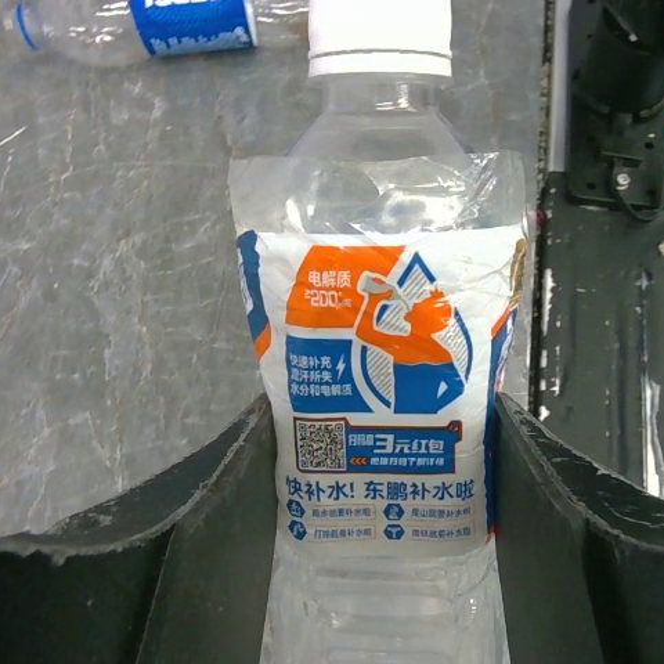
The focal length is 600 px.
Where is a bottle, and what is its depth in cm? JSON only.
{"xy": [107, 33], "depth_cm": 41.9}
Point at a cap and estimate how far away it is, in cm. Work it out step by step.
Pixel: (371, 35)
Edge pixels: (310, 38), (450, 38)
Apparent span = 450 - 310 = 140 px
True span: about 2.8 cm
Distance = focal length * true span / apparent span = 600 * 2.8 / 140 = 12.0 cm
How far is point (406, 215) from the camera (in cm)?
11.1
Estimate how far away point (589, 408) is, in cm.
34.3
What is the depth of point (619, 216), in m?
0.39
